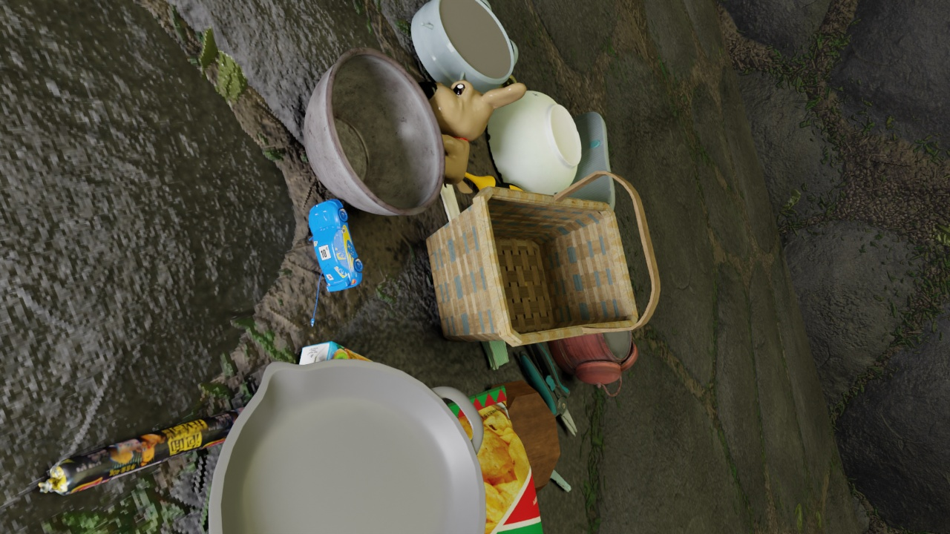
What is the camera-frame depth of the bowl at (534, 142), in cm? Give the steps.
Opposite edges: (534, 91), (534, 192)
Real size parallel to the image plane ~ 13.1 cm
Size in the image = 192 - 91 = 101 px
Focal length ~ 680 px
Depth = focal length * real size / size in the image = 680 * 13.1 / 101 = 88.2 cm
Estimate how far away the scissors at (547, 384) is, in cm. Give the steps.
Opposite edges: (529, 347), (575, 435)
Real size parallel to the image plane ~ 11.9 cm
Size in the image = sqrt((575 - 529)**2 + (435 - 347)**2) = 99 px
Depth = focal length * real size / size in the image = 680 * 11.9 / 99 = 81.7 cm
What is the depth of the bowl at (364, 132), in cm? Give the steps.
Opposite edges: (375, 49), (376, 214)
Real size parallel to the image plane ~ 14.3 cm
Size in the image = sqrt((376 - 375)**2 + (214 - 49)**2) = 165 px
Depth = focal length * real size / size in the image = 680 * 14.3 / 165 = 58.9 cm
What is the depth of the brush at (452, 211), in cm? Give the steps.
Opposite edges: (448, 184), (500, 366)
Real size parallel to the image plane ~ 20.5 cm
Size in the image = sqrt((500 - 448)**2 + (366 - 184)**2) = 189 px
Depth = focal length * real size / size in the image = 680 * 20.5 / 189 = 73.8 cm
